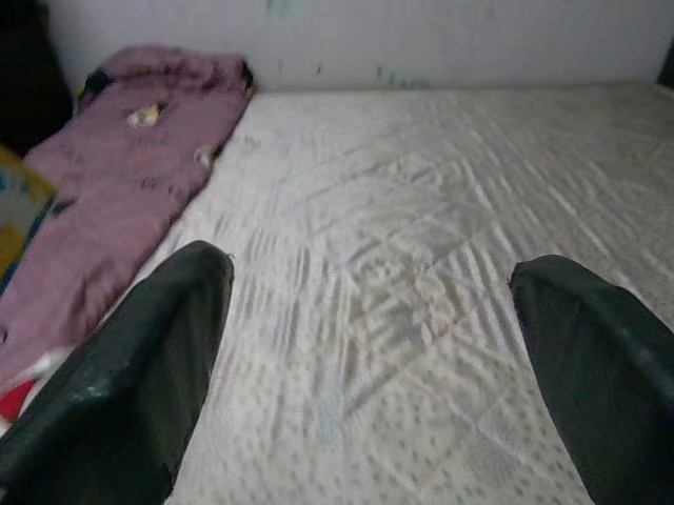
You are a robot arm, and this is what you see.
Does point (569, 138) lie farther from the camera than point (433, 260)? yep
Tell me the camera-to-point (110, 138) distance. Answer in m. 1.024
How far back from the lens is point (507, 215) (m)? 0.765
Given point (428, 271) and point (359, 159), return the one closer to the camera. point (428, 271)
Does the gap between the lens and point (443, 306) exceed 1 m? nope
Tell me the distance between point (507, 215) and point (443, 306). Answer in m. 0.272
